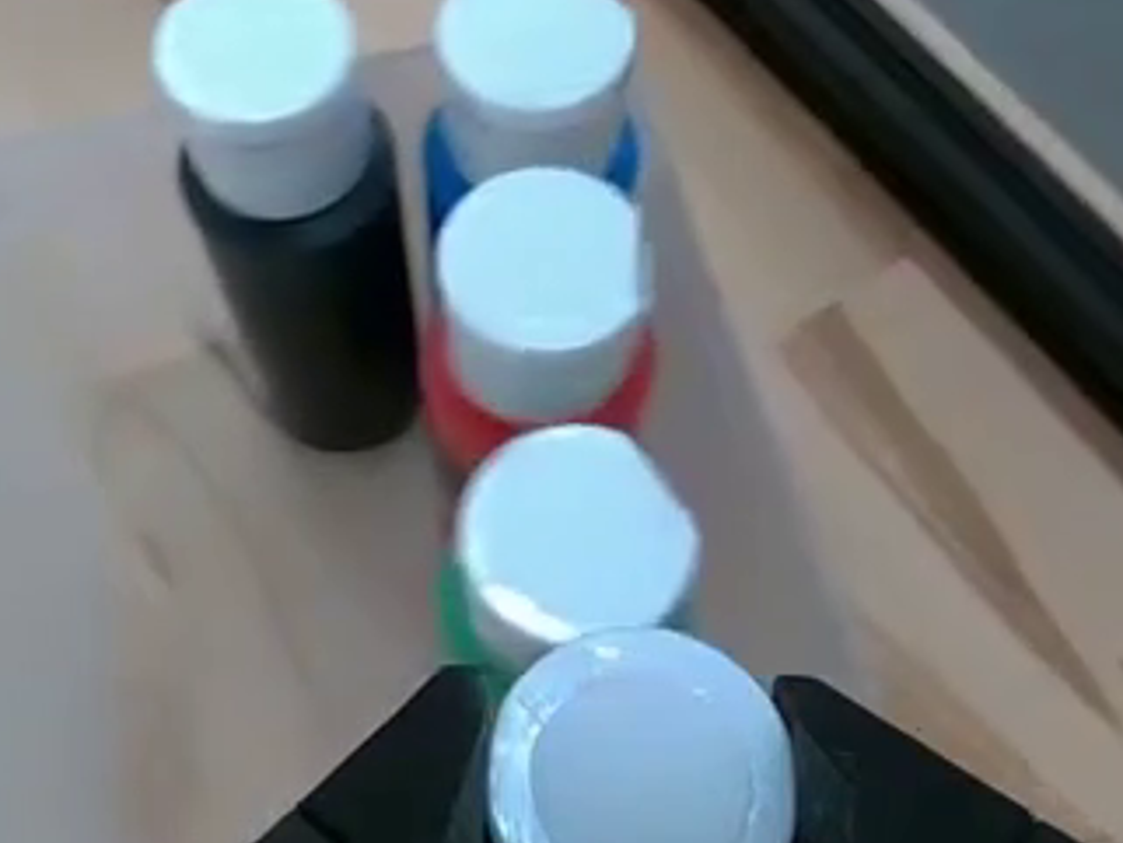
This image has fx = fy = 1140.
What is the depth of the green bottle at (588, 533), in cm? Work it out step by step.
Physical span ~ 2.5 cm
Edge pixels: (447, 581), (680, 503)
Apparent span = sqrt((680 - 447)**2 + (581 - 503)**2) = 246 px
Depth = focal length * physical span / apparent span = 1140 * 2.5 / 246 = 11.6 cm
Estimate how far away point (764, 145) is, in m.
0.271
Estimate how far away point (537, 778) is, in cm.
9.2
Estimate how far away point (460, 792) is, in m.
0.079
